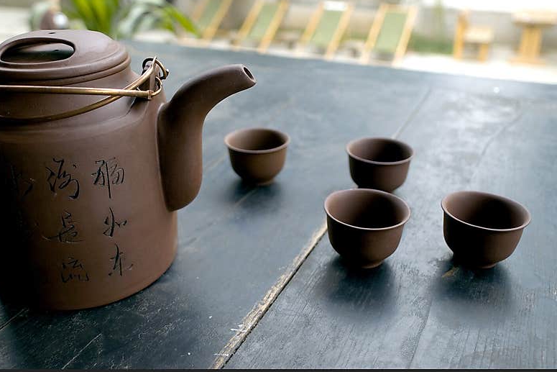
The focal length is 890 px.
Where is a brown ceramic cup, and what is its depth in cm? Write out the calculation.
Pixel: (482, 227)
Endpoints: (443, 222), (523, 230)
Size in pixels = sqrt((523 - 443)^2 + (230 - 222)^2) = 80 px
Real size ≈ 5.7 cm
Distance = focal length * real size / size in pixels = 890 * 5.7 / 80 = 63.4 cm
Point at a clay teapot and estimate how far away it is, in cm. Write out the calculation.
Pixel: (80, 164)
Endpoints: (56, 306), (101, 34)
Size in pixels = sqrt((101 - 56)^2 + (306 - 34)^2) = 276 px
Real size ≈ 17.3 cm
Distance = focal length * real size / size in pixels = 890 * 17.3 / 276 = 55.8 cm
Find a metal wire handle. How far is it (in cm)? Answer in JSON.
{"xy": [83, 91], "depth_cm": 53.1}
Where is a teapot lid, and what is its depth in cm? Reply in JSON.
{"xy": [54, 57], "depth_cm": 55.0}
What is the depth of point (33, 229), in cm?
55.7
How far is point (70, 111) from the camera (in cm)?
53.5
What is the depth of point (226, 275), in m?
0.627
